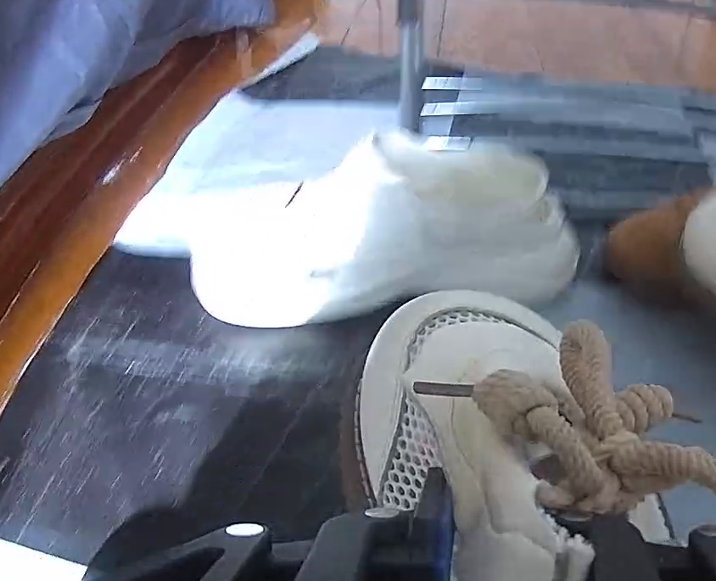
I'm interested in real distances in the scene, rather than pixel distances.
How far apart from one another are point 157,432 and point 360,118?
0.411 metres

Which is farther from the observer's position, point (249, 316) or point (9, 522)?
point (249, 316)

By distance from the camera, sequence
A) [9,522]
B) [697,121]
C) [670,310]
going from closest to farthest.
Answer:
[9,522] < [670,310] < [697,121]

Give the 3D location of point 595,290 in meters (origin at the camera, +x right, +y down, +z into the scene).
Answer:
(0.174, -0.002, 0.446)

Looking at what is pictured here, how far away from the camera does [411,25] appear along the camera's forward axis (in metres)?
0.410

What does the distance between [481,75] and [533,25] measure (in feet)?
0.853

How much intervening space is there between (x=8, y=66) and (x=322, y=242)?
275 mm

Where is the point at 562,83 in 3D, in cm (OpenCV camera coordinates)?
(24.0, -25.8, 72.0)

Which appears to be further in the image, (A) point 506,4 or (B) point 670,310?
(A) point 506,4

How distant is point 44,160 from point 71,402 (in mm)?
251

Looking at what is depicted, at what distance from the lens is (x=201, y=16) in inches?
29.73

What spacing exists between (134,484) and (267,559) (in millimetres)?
298

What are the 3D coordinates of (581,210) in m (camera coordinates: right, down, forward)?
(0.188, -0.070, 0.515)

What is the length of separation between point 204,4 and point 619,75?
0.551m

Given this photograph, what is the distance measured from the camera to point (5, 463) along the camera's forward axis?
0.366 meters

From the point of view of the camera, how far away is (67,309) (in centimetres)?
47.3

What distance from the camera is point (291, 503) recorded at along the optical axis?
13.22 inches

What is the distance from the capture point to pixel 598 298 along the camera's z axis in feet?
1.441

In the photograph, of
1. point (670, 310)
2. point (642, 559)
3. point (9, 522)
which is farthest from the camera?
point (670, 310)

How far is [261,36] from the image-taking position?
90.9 centimetres

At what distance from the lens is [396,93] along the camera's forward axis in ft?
2.312

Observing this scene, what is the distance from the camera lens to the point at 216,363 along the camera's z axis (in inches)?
16.45

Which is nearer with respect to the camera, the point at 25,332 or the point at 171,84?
the point at 25,332
